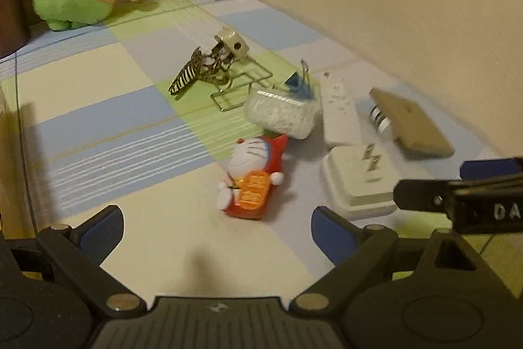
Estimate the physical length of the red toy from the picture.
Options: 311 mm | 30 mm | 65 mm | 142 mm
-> 65 mm
